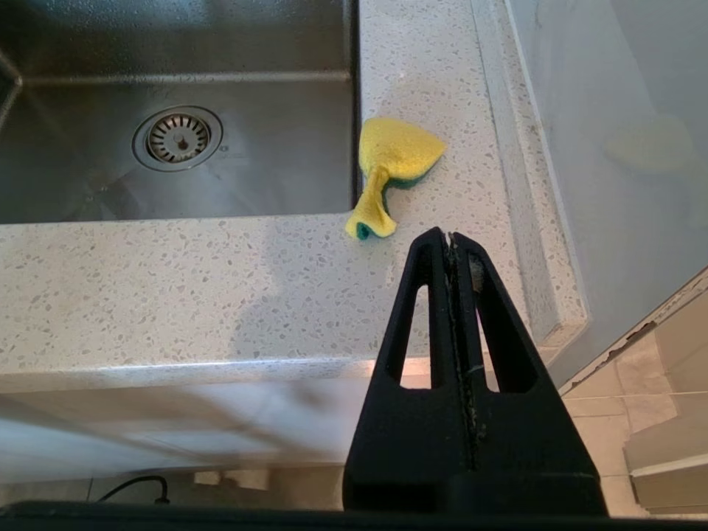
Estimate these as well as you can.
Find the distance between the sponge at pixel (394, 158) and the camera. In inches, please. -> 11.4 inches
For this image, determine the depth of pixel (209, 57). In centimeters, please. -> 65.6 centimeters
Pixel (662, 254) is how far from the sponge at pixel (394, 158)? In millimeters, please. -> 167 millimeters
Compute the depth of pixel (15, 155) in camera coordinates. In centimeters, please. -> 64.4 centimeters
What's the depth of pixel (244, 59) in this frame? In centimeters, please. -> 65.9 centimeters
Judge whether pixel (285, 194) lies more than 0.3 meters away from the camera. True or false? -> true
